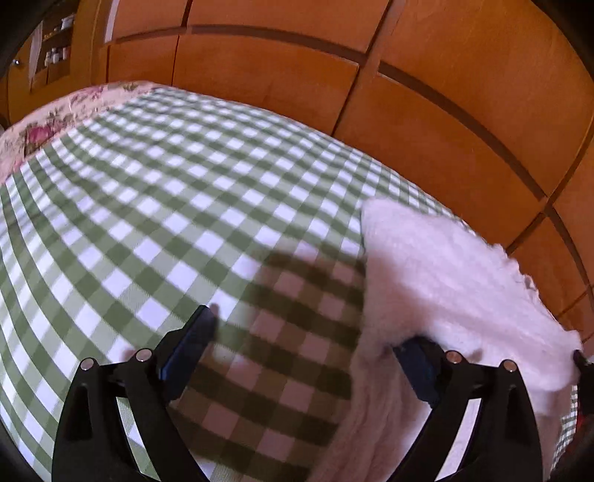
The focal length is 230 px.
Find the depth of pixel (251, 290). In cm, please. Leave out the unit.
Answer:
12.5
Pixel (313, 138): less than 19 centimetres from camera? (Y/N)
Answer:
N.
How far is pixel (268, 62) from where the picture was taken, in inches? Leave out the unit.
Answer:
11.1
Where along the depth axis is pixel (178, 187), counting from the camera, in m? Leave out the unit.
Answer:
0.157
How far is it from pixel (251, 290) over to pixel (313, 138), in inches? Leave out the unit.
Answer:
8.7
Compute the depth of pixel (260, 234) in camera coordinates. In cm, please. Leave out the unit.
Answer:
15.3
